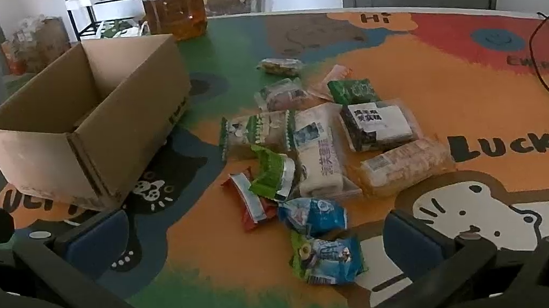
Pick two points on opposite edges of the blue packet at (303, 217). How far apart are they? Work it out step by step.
Real size ≈ 5.4 cm
Opposite edges: (279, 217), (346, 217)
Apparent size = 346 − 279 = 67 px
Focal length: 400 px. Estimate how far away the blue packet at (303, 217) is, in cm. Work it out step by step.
Distance from the camera = focal length × real size / apparent size = 400 × 5.4 / 67 = 32.2 cm
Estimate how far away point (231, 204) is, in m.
0.363
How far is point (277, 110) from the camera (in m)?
0.460
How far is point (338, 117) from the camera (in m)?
0.411
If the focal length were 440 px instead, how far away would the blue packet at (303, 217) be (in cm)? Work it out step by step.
Distance from the camera = focal length × real size / apparent size = 440 × 5.4 / 67 = 35.5 cm
